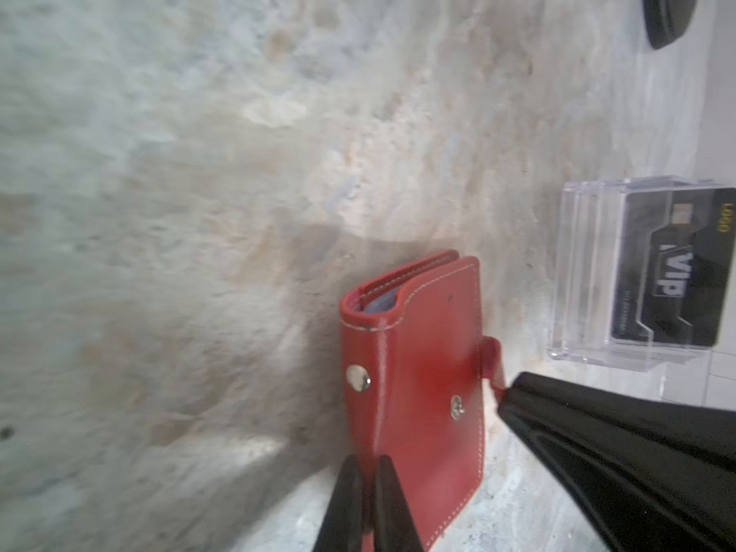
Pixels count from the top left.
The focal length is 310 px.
the point at x=238, y=132 camera range - 75 millimeters
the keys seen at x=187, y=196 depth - keys not visible
card holder pixel - x=416, y=382
